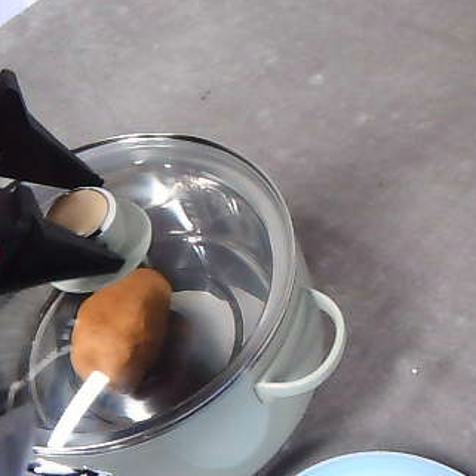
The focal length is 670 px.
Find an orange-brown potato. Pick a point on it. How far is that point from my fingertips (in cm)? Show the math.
Where the fingertips would meet: at (269, 402), depth ≈ 13.4 cm
Orange-brown potato: at (120, 328), depth ≈ 43.4 cm
Ahead = object depth - fingertip depth = 43.4 - 13.4 = 30.0 cm
Right of the fingertips ≈ -9.7 cm
Down from the fingertips ≈ 1.0 cm
Straight-line distance = √(ahead² + right² + down²) = √(30.0² + (-9.7)² + 1.0²) = 31.5 cm
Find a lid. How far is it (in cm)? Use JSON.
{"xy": [230, 238], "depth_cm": 48.8}
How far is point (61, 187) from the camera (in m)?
0.401
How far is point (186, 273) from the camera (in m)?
0.529
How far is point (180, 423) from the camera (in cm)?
36.1
